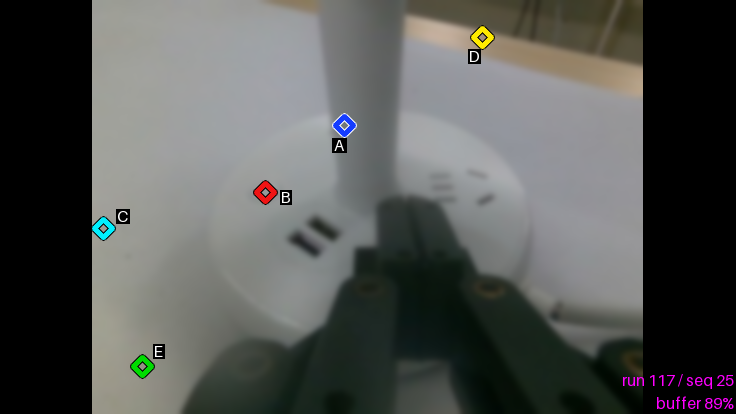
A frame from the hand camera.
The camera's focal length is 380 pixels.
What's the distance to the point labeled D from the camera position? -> 349 mm
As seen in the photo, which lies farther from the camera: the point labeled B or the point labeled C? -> the point labeled C
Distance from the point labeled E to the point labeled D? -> 359 mm
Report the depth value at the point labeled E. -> 123 mm
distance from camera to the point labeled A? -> 110 mm
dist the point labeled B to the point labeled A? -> 45 mm
